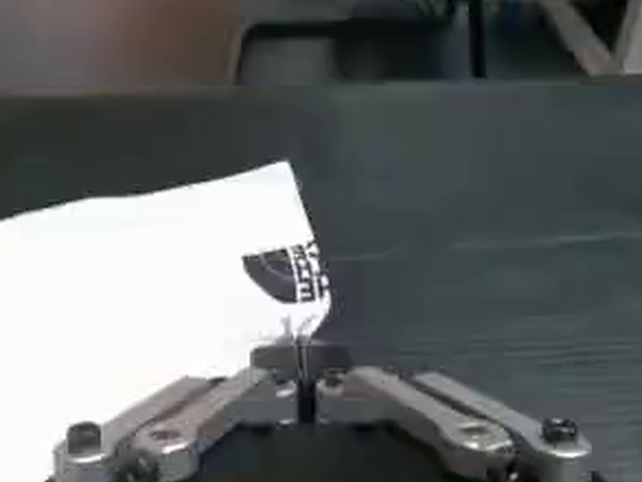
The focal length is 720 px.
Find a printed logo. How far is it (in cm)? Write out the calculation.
Pixel: (285, 272)
Edge pixels: (256, 283), (323, 269)
Size in pixels = √((323 - 256)² + (283 - 269)²) = 68 px
Actual size ≈ 2.3 cm
Depth = focal length × actual size / size in pixels = 720 × 2.3 / 68 = 24.4 cm
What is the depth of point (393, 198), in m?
0.269
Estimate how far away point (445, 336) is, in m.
0.222
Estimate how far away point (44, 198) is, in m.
0.284
